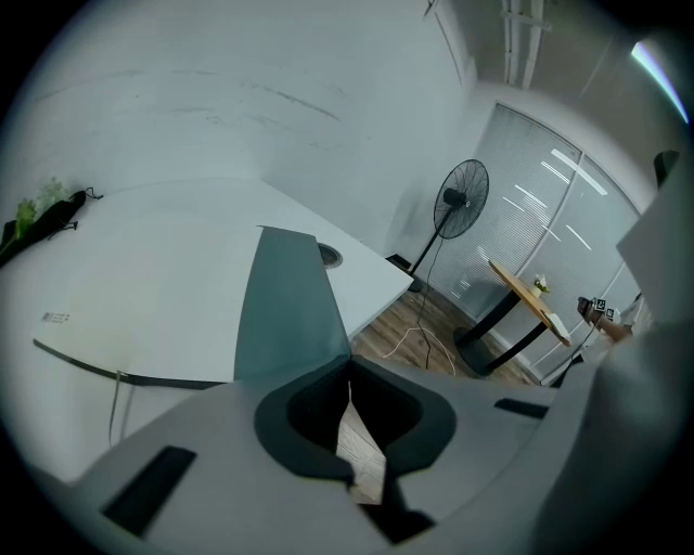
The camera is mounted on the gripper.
Give me the depth of the spot at pixel (410, 168).
=> 1.119 metres
nearer the camera? the spot at pixel (385, 191) or the spot at pixel (361, 279)
=> The spot at pixel (361, 279)
Report the point-to-point distance between the spot at pixel (361, 279) and the spot at pixel (334, 286).
=> 0.046 metres
Now find how far the spot at pixel (407, 319) is from the spot at pixel (385, 191).
=> 1.065 metres
The spot at pixel (354, 221) or the spot at pixel (407, 319): which one is nearer the camera?
=> The spot at pixel (354, 221)
Relative to the camera, is the spot at pixel (334, 286) nearer than the spot at pixel (388, 190)? Return a boolean.
=> True
